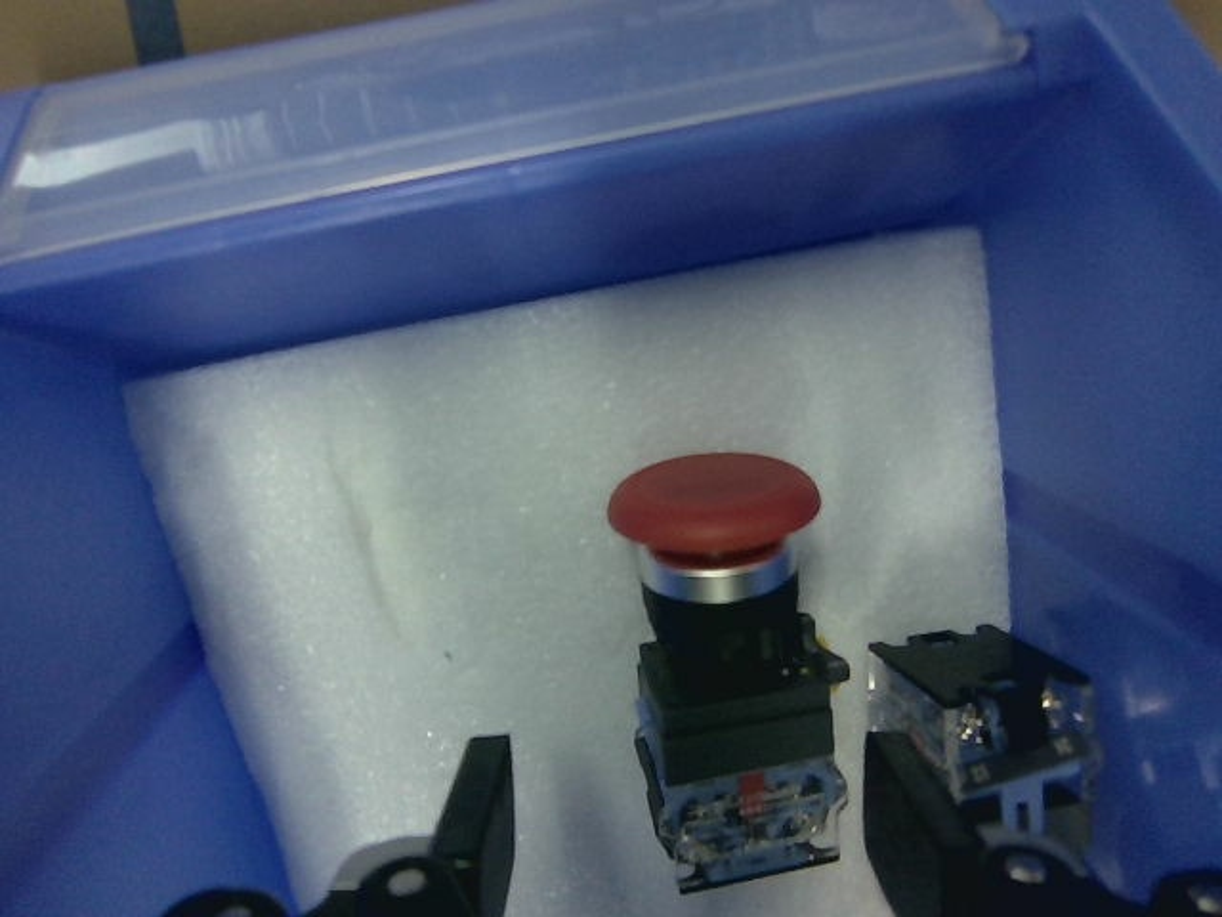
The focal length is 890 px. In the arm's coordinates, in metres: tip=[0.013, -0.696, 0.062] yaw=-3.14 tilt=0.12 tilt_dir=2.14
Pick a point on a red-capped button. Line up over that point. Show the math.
Red-capped button: at (715, 505)
Spot straight below the gripper: (684, 776)
Gap right in the image ≈ 0.006 m
Gap up in the image ≈ 0.051 m
Image right, in the arm's axes = (cos(yaw), sin(yaw)) = (cos(-3.14), sin(-3.14)) = (-1.000, -0.002)
Image up, in the arm's axes = (-sin(yaw), cos(yaw)) = (0.002, -1.000)
Move = gap right × image right + gap up × image up = 0.006 × (-1.000, -0.002) + 0.051 × (0.002, -1.000) = (-0.006, -0.051) m
Goal = tip + move = (0.013, -0.696) + (-0.006, -0.051) = (0.007, -0.747) m
Length of the move = √((-0.006)² + (-0.051)²) = 0.051 m
Lined up before moving (within 0.02 m)? 0.051 ≥ 0.02, so no
